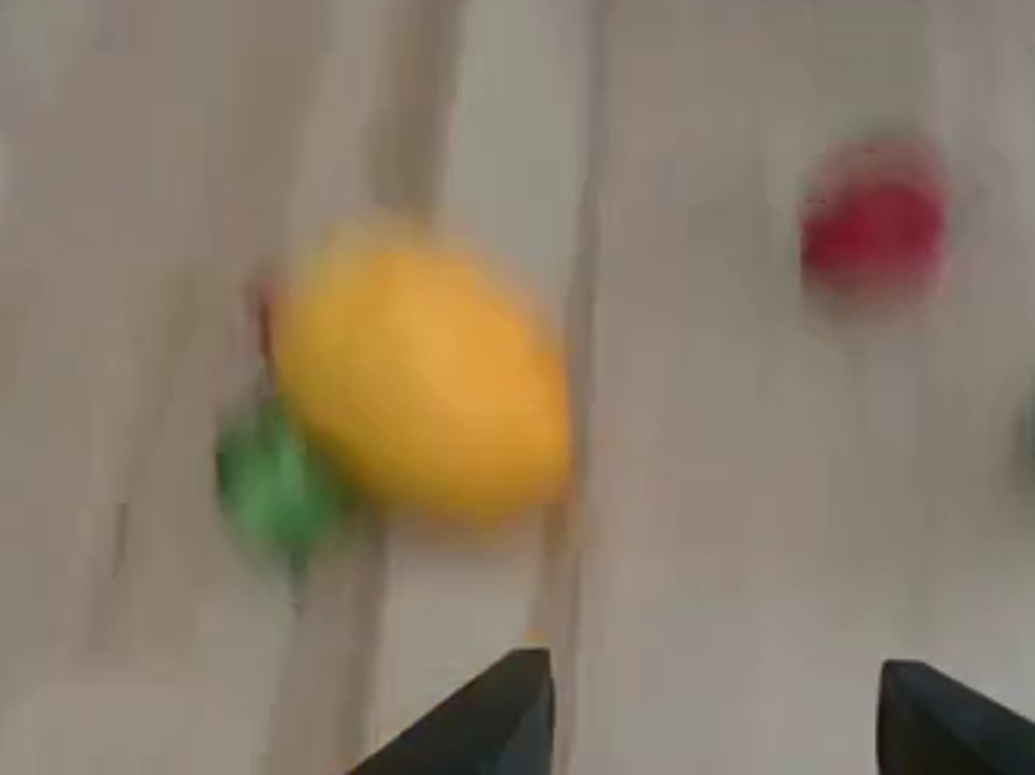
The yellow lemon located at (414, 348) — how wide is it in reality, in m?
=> I'd put it at 0.070 m.
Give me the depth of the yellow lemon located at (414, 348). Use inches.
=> The camera is 8.2 in from the yellow lemon located at (414, 348).
